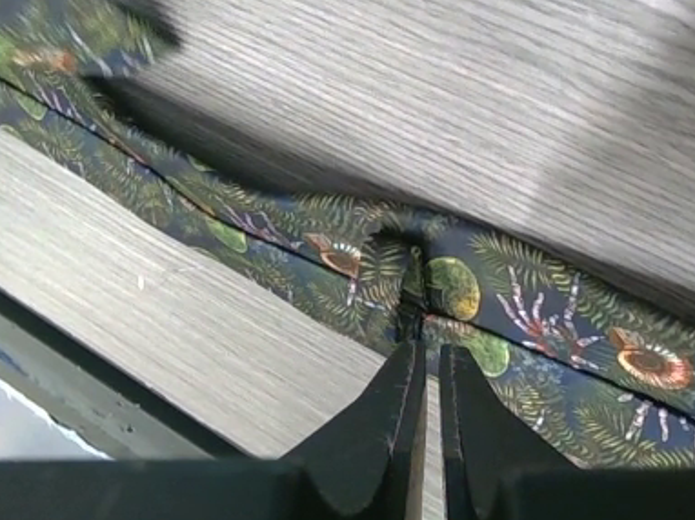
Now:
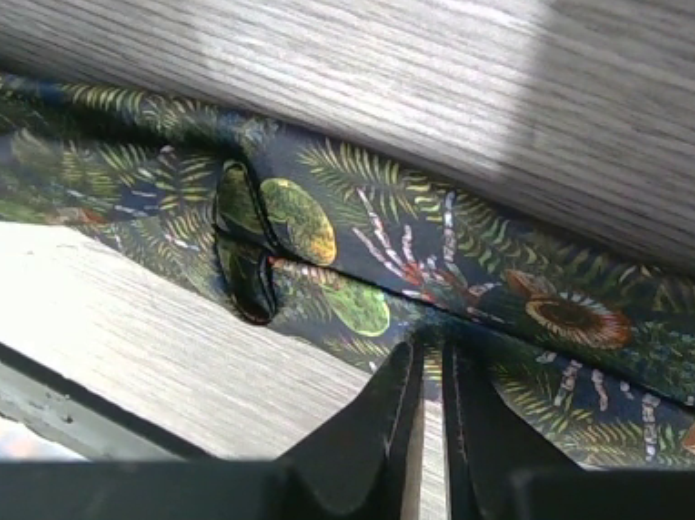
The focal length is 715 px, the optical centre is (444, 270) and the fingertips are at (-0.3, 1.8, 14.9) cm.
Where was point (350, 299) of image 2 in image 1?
[481, 345]
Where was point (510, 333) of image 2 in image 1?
[600, 377]
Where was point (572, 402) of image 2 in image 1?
[640, 436]
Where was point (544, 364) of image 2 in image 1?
[623, 403]
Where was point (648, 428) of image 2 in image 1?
out of view
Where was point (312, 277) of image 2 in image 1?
[453, 328]
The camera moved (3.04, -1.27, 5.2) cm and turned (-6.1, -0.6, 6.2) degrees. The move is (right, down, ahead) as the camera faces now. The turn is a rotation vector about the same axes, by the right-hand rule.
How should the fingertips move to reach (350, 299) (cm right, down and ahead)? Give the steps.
In image 1: (481, 345)
Lens distortion: small
Corrected for the turn = (481, 345) rotated by (6.1, 0.6, -6.2) degrees = (492, 264)
Shift in x = 492 - 350 = 142 px
Pixels from centre = 492 - 444 = 48 px
Depth = (focal length × move right - pixels from centre × move ahead) / shift = (715 × 3.04 - 48 × 5.2) / 142 = (2173.6 - 249.6) / 142 = 1924 / 142 = 13.5 cm
Right of the camera = (x - centre x) × depth / focal length = (350 - 444) × 13.5 / 715 = -1.8 cm
Down from the camera = (y - centre y) × depth / focal length = (299 - 270) × 13.5 / 715 = 0.5 cm
Offset = (right, down, depth) - fingertips = (-1.8, 0.5, 13.5) - (-0.3, 1.8, 14.9) = (-1.5, -1.3, -1.4) cm
Would the fingertips close on that exact spot? no
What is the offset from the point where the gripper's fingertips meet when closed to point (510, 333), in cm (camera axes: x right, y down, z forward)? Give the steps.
In image 1: (600, 377)
Lens distortion: small
Corrected for the turn = (600, 377) rotated by (6.1, 0.6, -6.2) degrees = (613, 283)
Shift in x = 613 - 510 = 103 px
Pixels from centre = 613 - 444 = 169 px
Depth = (focal length × move right - pixels from centre × move ahead) / shift = (715 × 3.04 - 169 × 5.2) / 103 = (2173.6 - 878.8) / 103 = 1294.8 / 103 = 12.6 cm
Right of the camera = (x - centre x) × depth / focal length = (510 - 444) × 12.6 / 715 = 1.2 cm
Down from the camera = (y - centre y) × depth / focal length = (333 - 270) × 12.6 / 715 = 1.1 cm
Offset = (right, down, depth) - fingertips = (1.2, 1.1, 12.6) - (-0.3, 1.8, 14.9) = (1.5, -0.7, -2.3) cm
Would the fingertips close on that exact spot? no
